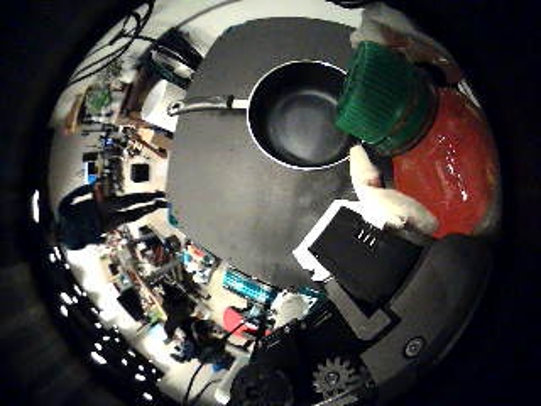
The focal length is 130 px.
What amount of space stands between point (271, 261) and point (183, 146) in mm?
442

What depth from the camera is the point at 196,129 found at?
1.089 feet

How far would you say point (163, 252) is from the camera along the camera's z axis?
2.23m

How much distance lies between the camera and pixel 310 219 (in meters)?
0.28

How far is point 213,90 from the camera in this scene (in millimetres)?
300

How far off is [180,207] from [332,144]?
0.48m

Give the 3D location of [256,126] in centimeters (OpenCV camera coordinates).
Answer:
(-1.9, -13.5, 21.5)

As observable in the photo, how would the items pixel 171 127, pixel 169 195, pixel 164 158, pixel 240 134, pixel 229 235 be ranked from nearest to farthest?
pixel 240 134 → pixel 229 235 → pixel 169 195 → pixel 171 127 → pixel 164 158

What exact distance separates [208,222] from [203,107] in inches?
11.79

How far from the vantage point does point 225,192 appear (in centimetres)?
33.0

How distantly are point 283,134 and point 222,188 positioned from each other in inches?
7.97

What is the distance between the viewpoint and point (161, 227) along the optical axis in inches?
83.04

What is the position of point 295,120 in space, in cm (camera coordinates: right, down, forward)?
(6.1, -17.1, 24.8)

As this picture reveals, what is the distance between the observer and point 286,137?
0.846 feet

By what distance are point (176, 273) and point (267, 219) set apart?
3103mm

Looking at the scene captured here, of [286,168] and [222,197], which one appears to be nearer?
[286,168]

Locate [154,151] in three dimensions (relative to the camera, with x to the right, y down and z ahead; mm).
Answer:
(-1700, -747, 1484)

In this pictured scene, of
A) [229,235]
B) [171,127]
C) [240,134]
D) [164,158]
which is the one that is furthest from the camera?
[164,158]

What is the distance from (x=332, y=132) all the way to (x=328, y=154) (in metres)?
0.05

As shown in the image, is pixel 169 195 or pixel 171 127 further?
pixel 171 127

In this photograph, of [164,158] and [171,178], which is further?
[164,158]

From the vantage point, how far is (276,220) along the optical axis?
30.0 cm

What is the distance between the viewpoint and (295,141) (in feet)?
0.84
